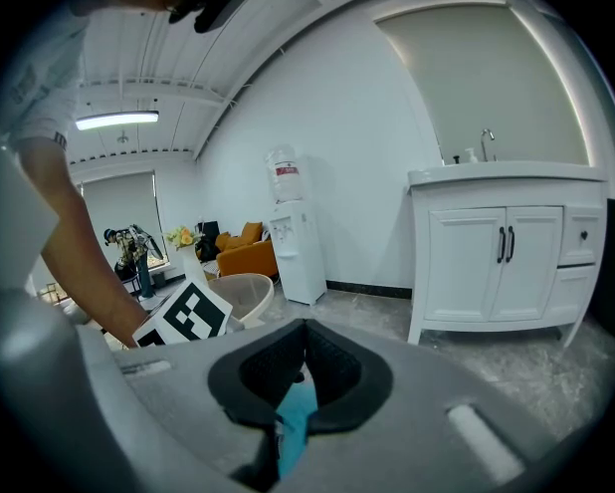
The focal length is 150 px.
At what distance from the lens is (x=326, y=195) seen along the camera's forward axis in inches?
47.79

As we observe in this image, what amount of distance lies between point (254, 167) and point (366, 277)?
179.1cm

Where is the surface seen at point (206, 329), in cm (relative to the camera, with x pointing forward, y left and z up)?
(11.2, 9.2, -7.6)

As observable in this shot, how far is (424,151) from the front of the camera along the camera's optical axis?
702 millimetres

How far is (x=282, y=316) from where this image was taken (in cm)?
113.7

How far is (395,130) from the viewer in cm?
76.3

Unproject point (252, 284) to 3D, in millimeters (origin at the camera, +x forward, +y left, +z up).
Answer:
(832, 320, -221)

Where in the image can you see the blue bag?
[297, 421]

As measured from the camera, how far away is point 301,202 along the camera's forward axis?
1.156 metres

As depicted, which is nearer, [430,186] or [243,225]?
[430,186]

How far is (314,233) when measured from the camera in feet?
4.212

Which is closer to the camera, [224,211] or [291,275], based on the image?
[291,275]

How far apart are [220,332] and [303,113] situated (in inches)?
65.28

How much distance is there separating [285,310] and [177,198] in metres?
3.518

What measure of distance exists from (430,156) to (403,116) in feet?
1.085

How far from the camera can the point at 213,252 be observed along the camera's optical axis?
6.909 ft

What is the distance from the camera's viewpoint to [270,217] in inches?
47.96

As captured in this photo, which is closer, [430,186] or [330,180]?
[430,186]
